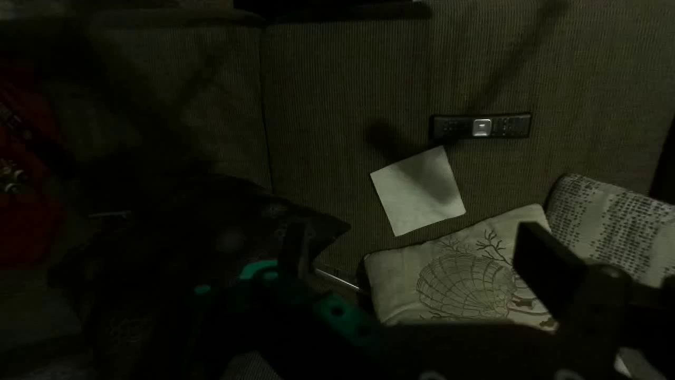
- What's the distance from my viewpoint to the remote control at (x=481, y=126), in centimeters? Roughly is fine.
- 77 cm
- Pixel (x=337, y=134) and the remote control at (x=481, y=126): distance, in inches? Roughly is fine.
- 11 in
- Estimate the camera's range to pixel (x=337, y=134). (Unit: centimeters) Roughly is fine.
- 83 cm
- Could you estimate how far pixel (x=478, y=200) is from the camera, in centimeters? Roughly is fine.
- 84 cm
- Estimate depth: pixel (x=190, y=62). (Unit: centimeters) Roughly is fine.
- 83 cm
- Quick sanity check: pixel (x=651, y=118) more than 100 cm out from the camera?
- no
